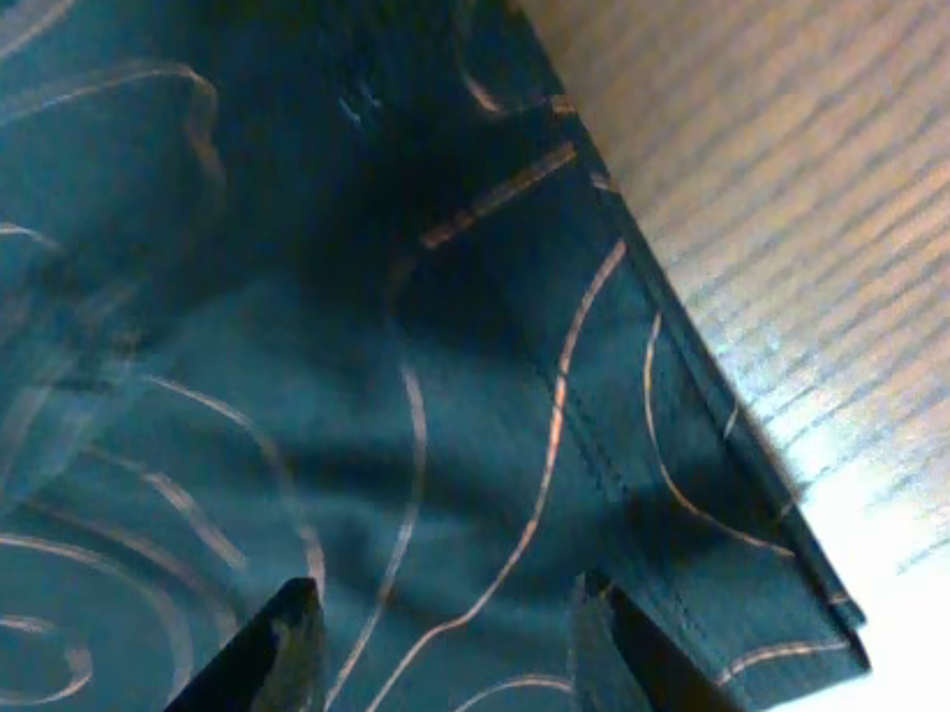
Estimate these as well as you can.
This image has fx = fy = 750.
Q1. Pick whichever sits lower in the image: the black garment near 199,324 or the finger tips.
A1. In the image, the finger tips appear lower than the black garment near 199,324.

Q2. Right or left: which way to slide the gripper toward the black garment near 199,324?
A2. Hmm, left.

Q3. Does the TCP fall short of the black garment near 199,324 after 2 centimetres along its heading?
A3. yes

